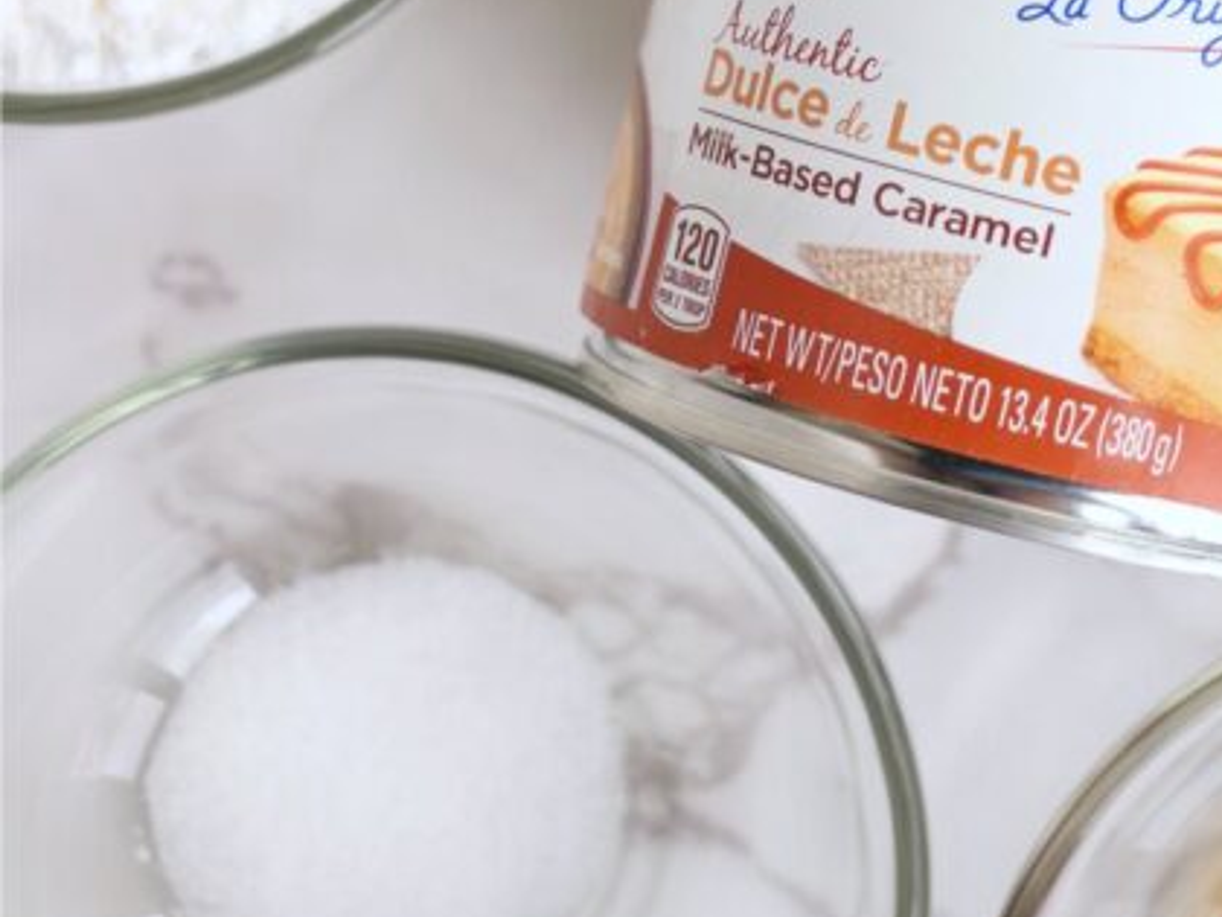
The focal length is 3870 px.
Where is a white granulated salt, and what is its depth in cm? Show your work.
Pixel: (385, 790)
Opposite edges: (181, 915), (594, 659)
Apparent size = sqrt((594 - 181)**2 + (915 - 659)**2) = 486 px
Physical size ~ 4.5 cm
Distance from the camera = focal length * physical size / apparent size = 3870 * 4.5 / 486 = 35.8 cm
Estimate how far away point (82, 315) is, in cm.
37.7
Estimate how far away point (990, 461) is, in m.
0.301
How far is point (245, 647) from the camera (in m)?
0.366
